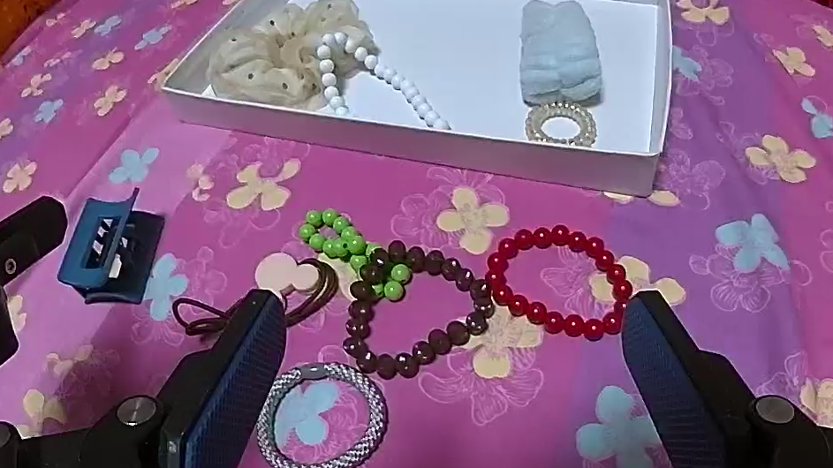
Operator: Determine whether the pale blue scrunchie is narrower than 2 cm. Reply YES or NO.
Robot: NO
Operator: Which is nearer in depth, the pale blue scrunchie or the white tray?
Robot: the pale blue scrunchie
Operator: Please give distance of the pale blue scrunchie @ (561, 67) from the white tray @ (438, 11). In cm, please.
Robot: roughly 15.5 cm
